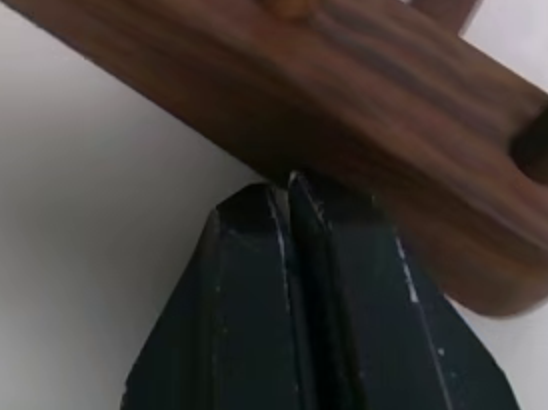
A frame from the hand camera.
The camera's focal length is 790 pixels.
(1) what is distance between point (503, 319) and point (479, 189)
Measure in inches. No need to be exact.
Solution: approx. 1 inch
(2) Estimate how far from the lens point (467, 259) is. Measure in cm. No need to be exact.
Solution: approx. 10 centimetres
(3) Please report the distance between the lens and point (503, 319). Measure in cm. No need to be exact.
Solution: approx. 11 centimetres
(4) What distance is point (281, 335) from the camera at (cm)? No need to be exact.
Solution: approx. 7 centimetres
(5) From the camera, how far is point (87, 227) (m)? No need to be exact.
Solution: approx. 0.10 metres
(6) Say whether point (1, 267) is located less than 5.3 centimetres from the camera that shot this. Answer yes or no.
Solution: no
